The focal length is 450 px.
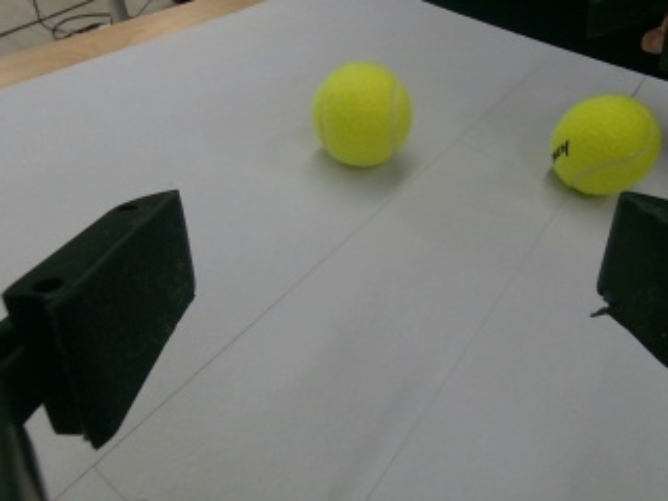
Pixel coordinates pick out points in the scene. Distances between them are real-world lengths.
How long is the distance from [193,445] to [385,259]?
0.437 feet

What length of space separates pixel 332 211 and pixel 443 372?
121 mm

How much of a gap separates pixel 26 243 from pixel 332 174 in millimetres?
178

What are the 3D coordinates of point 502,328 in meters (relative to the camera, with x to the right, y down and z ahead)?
(0.086, 0.040, 0.225)

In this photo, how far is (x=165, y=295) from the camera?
0.279 ft

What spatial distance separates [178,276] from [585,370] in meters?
0.200

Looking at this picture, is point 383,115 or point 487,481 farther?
point 383,115

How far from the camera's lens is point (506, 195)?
304 millimetres

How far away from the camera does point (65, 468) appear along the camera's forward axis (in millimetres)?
168

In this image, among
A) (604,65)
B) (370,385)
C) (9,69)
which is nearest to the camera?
(370,385)

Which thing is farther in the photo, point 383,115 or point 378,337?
point 383,115

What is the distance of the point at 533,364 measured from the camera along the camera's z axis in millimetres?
210

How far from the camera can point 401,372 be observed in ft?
0.667

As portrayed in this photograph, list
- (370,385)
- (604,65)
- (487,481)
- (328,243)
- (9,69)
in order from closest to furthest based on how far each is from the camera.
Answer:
(487,481) < (370,385) < (328,243) < (9,69) < (604,65)

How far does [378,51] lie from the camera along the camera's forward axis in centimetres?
45.5

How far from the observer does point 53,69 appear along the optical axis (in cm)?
42.5

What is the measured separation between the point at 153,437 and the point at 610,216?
0.299 meters

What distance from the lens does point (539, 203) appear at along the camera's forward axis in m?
0.301

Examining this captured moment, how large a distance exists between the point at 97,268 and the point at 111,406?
0.069 feet

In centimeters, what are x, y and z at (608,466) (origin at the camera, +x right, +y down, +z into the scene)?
(11.3, 8.9, 17.7)

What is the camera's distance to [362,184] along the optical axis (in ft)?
0.988

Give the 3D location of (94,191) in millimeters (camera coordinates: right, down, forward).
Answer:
(-142, -36, 279)
